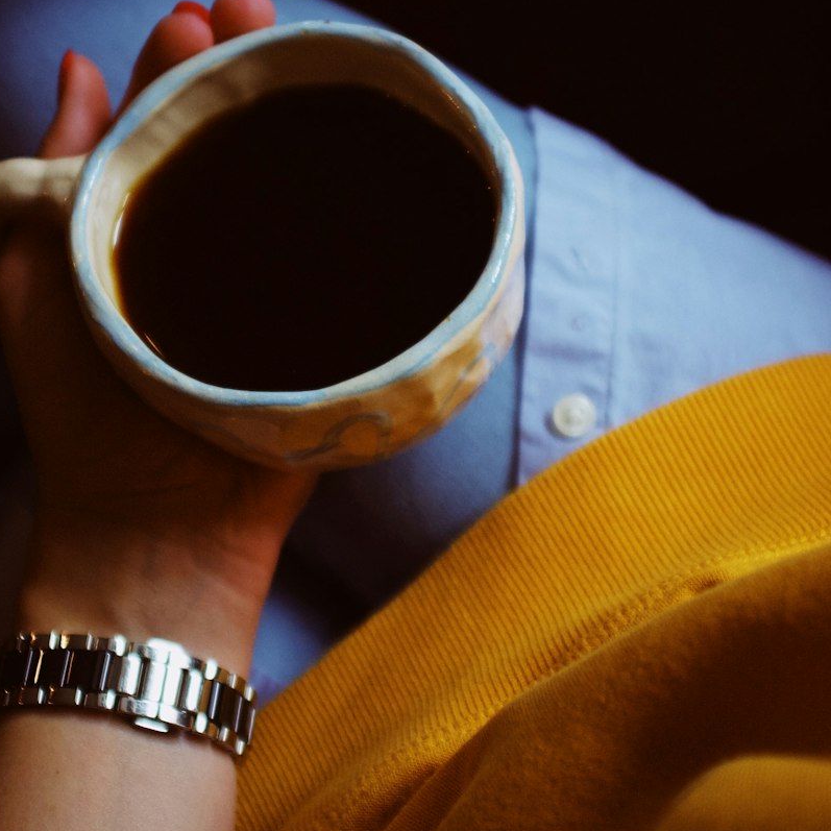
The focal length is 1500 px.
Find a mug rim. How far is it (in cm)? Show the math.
Position in the image: (353, 381)
Edges: (72, 268), (519, 174)
Size in the image = sqrt((519 - 72)**2 + (268 - 174)**2) = 457 px
Actual size ~ 9.8 cm
Depth = focal length * actual size / size in the image = 1500 * 9.8 / 457 = 32.2 cm
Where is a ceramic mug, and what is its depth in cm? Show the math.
Position in the image: (344, 401)
Edges: (1, 162), (509, 340)
Size in the image = sqrt((509 - 1)**2 + (340 - 162)**2) = 538 px
Actual size ~ 11.9 cm
Depth = focal length * actual size / size in the image = 1500 * 11.9 / 538 = 33.2 cm
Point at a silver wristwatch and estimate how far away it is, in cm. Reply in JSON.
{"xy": [127, 685], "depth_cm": 37.9}
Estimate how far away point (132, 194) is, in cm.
35.3
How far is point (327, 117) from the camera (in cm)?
35.8
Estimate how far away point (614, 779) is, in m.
0.28
